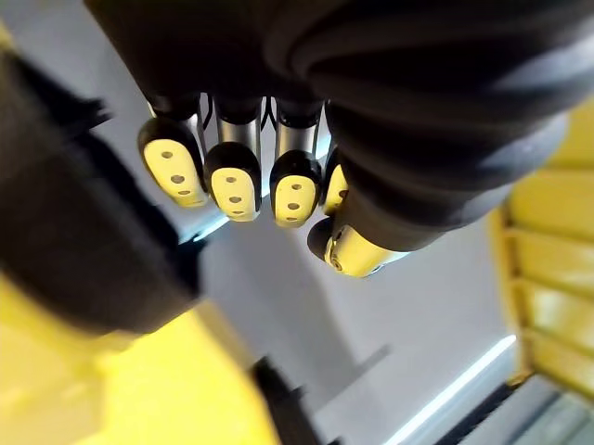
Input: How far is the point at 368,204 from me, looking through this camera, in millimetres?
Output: The range from the camera to the point at 368,204 is 77 mm.
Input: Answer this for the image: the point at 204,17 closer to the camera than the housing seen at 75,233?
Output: yes
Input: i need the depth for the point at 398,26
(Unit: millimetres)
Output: The camera is separated from the point at 398,26 by 46 mm.
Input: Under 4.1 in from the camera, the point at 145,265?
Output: no
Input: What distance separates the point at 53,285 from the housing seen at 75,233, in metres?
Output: Measured point to point, the point at 53,285 and the housing seen at 75,233 are 0.033 m apart.
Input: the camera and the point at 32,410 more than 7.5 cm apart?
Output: yes
